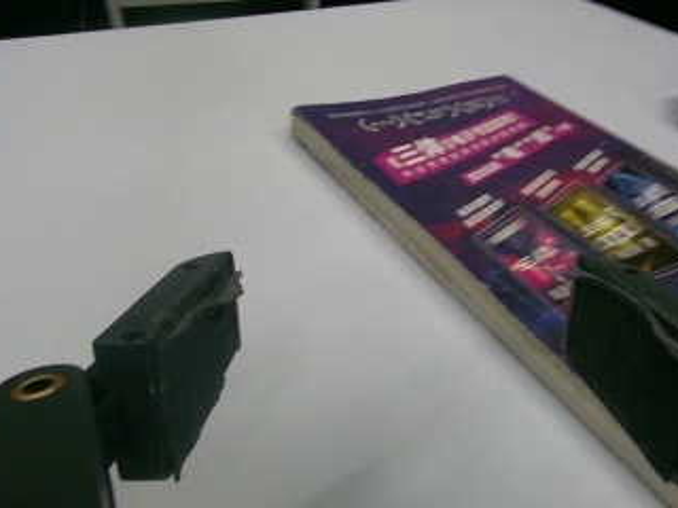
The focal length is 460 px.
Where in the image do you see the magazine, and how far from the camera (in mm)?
[547, 202], 229 mm

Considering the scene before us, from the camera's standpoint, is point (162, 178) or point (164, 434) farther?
point (162, 178)

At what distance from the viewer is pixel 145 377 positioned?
6.7cm

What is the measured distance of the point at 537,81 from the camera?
0.360 metres

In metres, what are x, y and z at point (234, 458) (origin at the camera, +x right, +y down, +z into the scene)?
(-0.031, 0.061, 0.137)

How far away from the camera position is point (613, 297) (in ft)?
0.272

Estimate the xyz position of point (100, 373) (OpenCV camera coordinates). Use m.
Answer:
(-0.035, 0.017, 0.068)

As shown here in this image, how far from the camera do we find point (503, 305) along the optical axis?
0.173m

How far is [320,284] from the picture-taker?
0.188m

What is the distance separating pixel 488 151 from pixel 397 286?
118 mm

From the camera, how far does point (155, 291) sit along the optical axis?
0.082 metres

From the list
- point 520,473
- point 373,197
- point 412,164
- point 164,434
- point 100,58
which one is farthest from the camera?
point 100,58

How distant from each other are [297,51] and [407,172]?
18.8 cm

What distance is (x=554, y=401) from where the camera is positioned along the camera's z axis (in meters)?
0.157

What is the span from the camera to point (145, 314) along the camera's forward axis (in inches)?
2.92

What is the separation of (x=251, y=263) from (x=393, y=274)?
6.0 cm

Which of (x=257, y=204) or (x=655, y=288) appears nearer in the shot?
(x=655, y=288)

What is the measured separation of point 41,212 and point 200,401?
17.2 centimetres
